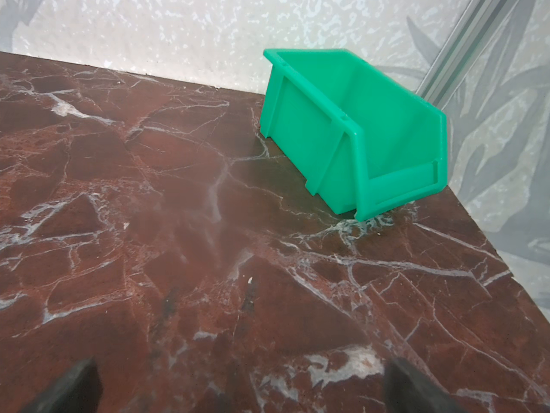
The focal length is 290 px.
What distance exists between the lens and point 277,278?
0.717ft

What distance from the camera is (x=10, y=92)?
0.27 m

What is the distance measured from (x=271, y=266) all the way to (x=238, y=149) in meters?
0.14

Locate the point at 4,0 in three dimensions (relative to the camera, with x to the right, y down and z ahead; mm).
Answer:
(-333, -238, 314)

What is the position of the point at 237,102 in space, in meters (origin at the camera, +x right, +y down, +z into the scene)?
(-0.052, -0.127, 0.374)

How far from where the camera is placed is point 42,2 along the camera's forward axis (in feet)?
1.06

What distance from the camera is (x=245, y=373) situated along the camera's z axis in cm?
17.0

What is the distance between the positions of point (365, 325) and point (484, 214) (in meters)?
0.28

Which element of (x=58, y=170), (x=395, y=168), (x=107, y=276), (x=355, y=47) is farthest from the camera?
(x=355, y=47)

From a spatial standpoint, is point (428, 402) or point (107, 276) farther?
point (107, 276)

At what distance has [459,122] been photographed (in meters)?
0.44

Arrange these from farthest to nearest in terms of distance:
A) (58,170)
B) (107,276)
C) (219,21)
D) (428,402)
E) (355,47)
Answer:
(355,47)
(219,21)
(58,170)
(107,276)
(428,402)

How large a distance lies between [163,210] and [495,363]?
26.4cm

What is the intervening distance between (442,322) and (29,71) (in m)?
0.47

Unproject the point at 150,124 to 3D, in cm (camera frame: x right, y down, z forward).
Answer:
(-13.6, -8.3, 29.8)

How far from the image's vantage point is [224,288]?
0.20 m

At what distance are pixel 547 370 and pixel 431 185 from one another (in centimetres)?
14.9

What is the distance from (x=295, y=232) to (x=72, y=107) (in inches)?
10.30

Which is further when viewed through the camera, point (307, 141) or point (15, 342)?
point (307, 141)

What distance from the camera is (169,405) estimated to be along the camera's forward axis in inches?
5.82

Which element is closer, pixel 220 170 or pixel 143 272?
pixel 143 272

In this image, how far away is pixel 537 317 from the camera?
266 millimetres

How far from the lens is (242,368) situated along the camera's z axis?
0.560 feet
